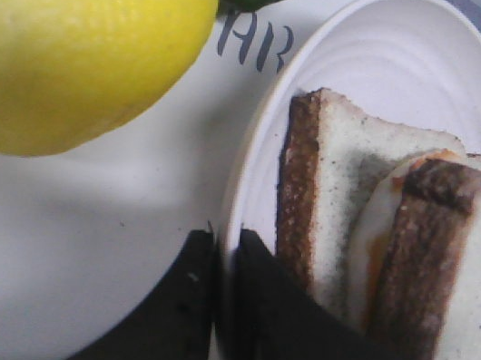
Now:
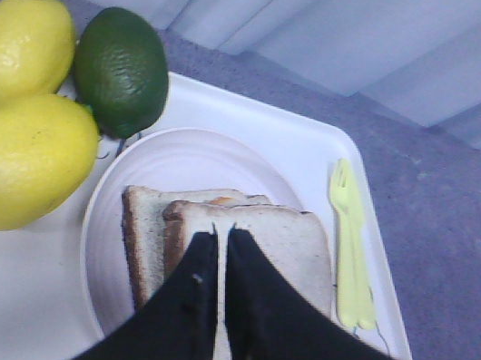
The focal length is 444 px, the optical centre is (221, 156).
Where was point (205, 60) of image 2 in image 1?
out of view
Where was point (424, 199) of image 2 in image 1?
out of view
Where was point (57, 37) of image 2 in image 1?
out of view
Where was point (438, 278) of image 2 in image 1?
out of view
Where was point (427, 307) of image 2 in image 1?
out of view
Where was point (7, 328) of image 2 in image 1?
[48, 331]
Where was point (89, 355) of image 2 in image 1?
on the gripper
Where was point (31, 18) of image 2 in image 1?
out of view
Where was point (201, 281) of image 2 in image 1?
on the gripper
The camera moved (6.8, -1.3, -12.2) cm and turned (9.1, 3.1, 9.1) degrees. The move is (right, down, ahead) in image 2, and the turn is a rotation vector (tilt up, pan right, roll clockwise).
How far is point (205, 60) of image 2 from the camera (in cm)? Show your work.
Match in image 1: out of view, so can't triangulate
Estimated depth ~ 43.3 cm
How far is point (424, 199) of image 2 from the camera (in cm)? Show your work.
Match in image 1: out of view, so can't triangulate
Estimated depth ~ 57.0 cm
